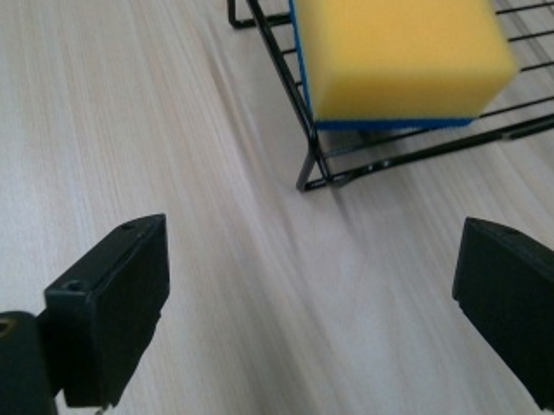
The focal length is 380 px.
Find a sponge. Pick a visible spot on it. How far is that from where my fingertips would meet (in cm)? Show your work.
Where the fingertips would meet: pixel (304, 229), depth ≈ 11.2 cm
Sponge: pixel (409, 64), depth ≈ 12.7 cm
Ahead = object depth − fingertip depth = 12.7 − 11.2 = 1.5 cm
Right of the fingertips ≈ 3.7 cm
Down from the fingertips ≈ -5.5 cm
Total distance = √(ahead² + right² + down²) = √(1.5² + 3.7² + (-5.5)²) = 6.8 cm
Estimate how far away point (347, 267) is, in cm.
16.6
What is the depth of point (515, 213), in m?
0.186
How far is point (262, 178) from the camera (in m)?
0.178
